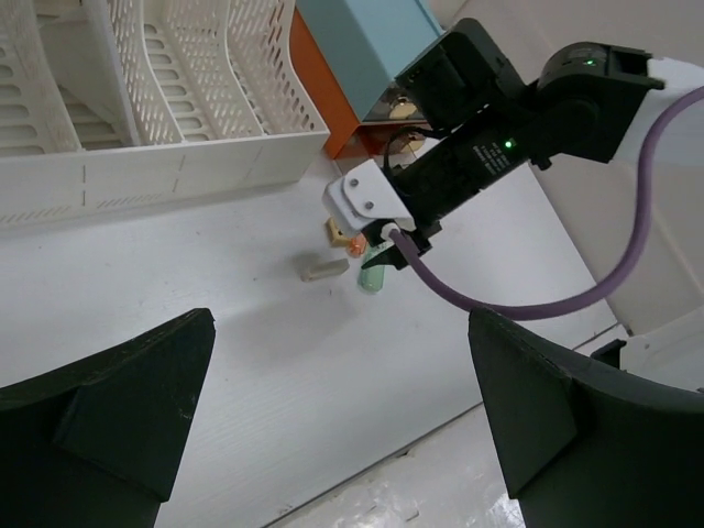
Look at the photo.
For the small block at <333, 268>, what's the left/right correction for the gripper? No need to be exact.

0.02 meters left

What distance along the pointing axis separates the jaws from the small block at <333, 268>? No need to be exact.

0.23 meters

